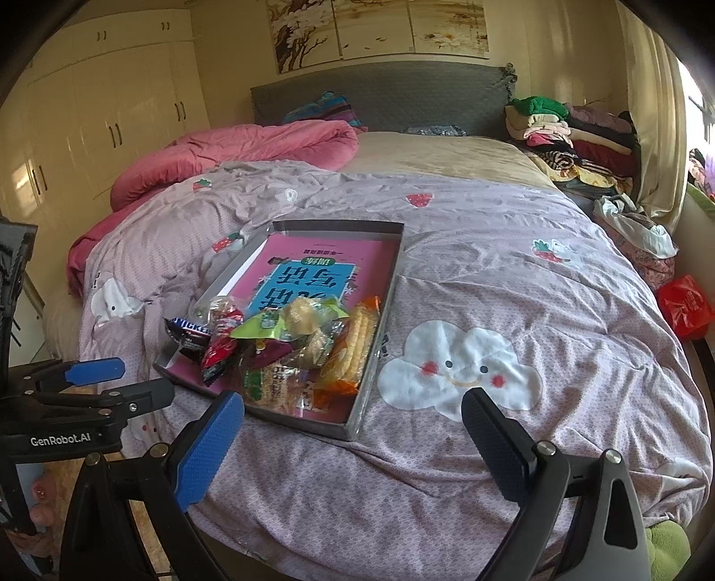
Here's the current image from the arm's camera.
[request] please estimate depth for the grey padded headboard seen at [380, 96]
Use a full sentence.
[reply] The grey padded headboard seen at [380, 96] sits 157.1 cm from the camera.
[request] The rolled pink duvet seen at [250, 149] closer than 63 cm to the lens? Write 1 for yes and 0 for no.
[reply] 0
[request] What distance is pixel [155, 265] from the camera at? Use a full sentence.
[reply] From where the picture was taken, pixel [155, 265] is about 38.9 cm away.
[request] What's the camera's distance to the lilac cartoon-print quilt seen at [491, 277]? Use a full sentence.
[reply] The z-distance from the camera to the lilac cartoon-print quilt seen at [491, 277] is 30.6 cm.
